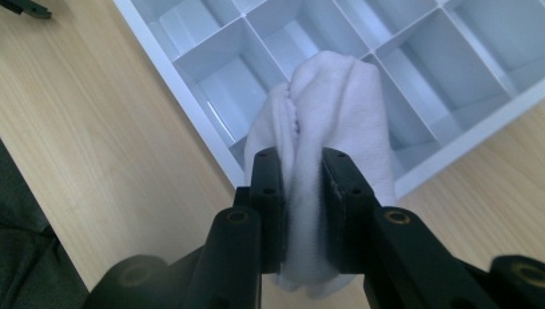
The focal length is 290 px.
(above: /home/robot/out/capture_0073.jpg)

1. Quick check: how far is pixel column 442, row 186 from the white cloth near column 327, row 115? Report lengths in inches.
About 7.3 in apart.
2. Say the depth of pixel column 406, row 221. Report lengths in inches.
2.7 in, roughly.
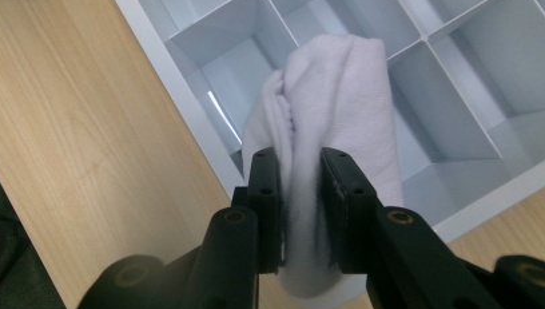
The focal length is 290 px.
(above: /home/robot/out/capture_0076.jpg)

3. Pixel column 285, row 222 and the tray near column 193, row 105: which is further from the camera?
the tray near column 193, row 105
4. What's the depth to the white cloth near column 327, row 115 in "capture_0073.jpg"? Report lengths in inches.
It's roughly 4.5 in from the lens.
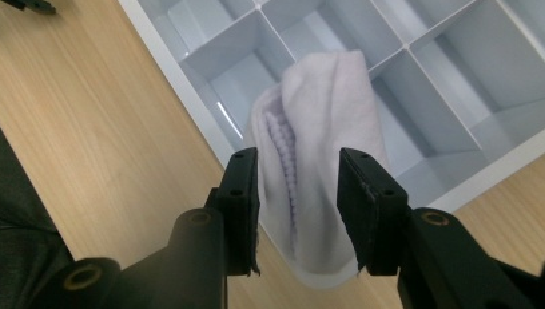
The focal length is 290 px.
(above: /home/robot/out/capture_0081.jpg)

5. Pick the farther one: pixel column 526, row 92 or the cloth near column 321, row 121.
Pixel column 526, row 92 is the more distant one.
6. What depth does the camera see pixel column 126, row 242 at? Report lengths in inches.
9.2 in.
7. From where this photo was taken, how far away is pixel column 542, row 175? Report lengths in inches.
Pixel column 542, row 175 sits about 8.5 in away.
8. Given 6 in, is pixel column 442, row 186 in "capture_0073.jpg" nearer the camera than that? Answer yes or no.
no
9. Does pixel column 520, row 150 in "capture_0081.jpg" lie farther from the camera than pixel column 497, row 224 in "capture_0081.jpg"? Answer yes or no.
no
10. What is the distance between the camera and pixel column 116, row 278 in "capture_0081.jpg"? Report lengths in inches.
Pixel column 116, row 278 in "capture_0081.jpg" sits about 2.1 in away.
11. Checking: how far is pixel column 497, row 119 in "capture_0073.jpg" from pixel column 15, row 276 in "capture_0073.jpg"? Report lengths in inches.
~18.3 in
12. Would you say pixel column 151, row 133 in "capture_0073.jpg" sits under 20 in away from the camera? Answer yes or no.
yes
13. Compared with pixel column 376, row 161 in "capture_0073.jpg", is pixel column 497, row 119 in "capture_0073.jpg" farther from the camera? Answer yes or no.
yes
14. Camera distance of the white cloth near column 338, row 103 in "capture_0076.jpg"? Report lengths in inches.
It's roughly 4.6 in from the lens.
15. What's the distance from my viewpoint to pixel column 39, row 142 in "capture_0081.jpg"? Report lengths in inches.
The depth is 9.6 in.
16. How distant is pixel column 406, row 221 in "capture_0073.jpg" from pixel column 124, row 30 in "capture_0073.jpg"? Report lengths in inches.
It's about 11.0 in.
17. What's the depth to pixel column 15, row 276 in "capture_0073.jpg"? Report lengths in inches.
Roughly 12.5 in.
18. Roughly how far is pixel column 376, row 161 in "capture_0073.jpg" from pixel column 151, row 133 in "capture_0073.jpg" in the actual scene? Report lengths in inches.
I get 7.8 in.
